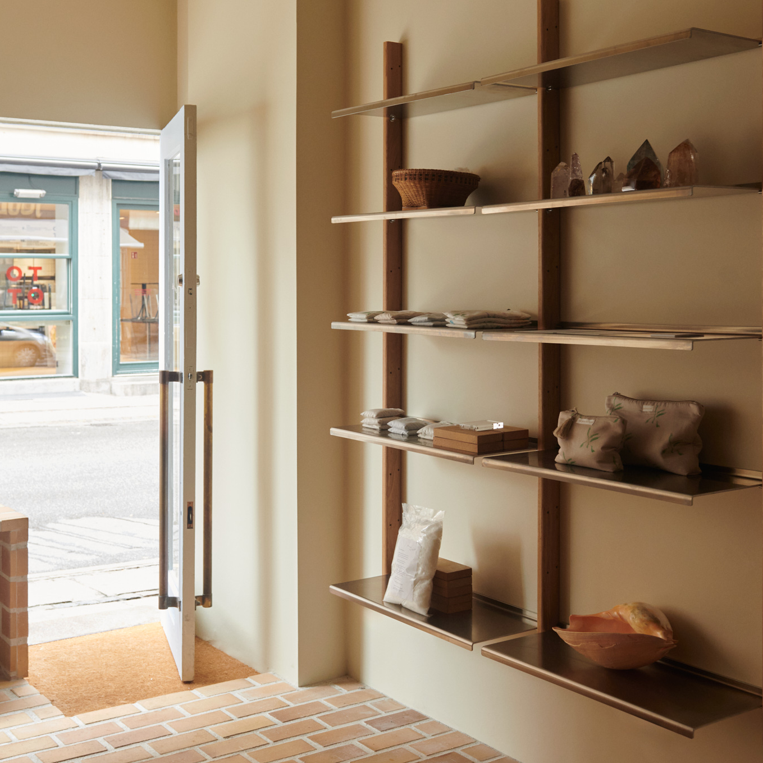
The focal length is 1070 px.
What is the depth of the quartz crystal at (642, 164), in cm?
252.3
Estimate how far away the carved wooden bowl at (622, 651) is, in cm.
258.2
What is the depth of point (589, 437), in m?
2.633
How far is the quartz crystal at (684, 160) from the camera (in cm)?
246.5
